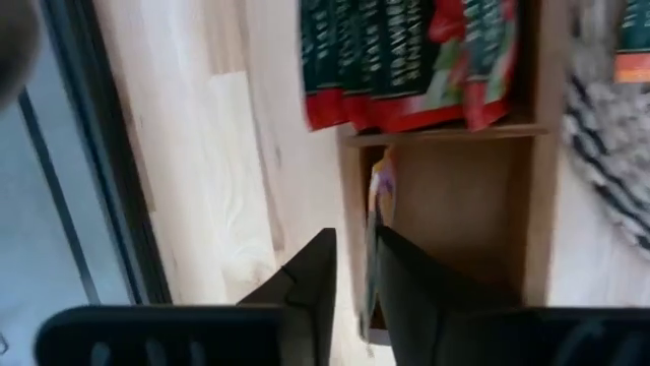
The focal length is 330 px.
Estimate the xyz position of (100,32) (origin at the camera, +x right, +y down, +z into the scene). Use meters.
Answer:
(-0.139, -0.095, 0.200)

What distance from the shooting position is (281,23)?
17.0 centimetres

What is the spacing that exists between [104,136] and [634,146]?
280 mm

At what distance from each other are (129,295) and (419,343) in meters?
0.243

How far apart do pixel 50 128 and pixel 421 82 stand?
248 millimetres

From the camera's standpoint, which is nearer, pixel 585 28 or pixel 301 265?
pixel 301 265

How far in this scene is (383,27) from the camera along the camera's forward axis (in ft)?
0.333

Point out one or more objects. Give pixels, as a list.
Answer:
- tea sachet [378,207]

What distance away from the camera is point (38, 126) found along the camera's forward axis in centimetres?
22.6

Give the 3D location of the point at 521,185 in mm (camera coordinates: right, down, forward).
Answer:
(80, 0, 134)

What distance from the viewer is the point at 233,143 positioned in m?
0.198

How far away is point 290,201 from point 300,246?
0.030 meters

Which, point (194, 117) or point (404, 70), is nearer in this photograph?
point (404, 70)

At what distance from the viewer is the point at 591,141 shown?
0.474 ft

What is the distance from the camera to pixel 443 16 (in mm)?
101

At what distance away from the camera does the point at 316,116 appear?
0.351 ft

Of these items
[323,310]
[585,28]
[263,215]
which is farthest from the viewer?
[263,215]

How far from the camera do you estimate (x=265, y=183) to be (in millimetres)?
200
